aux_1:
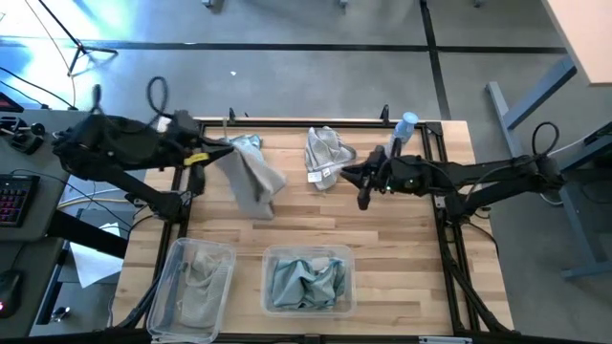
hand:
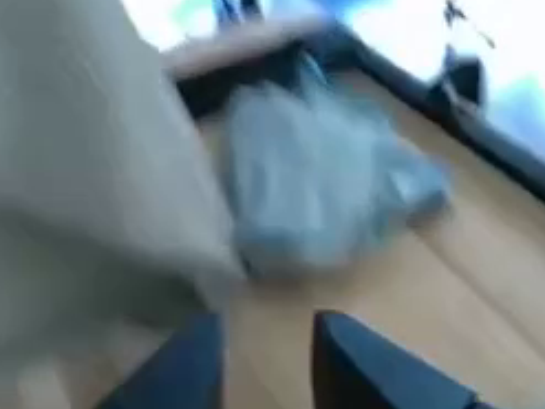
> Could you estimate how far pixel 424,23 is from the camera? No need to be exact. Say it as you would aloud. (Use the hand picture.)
One hundred eleven inches.
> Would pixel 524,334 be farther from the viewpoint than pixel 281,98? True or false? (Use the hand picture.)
False.
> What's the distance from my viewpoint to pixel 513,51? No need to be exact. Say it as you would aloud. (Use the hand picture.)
One hundred one inches.
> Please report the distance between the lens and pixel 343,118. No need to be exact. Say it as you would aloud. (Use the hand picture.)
Twenty-one inches.
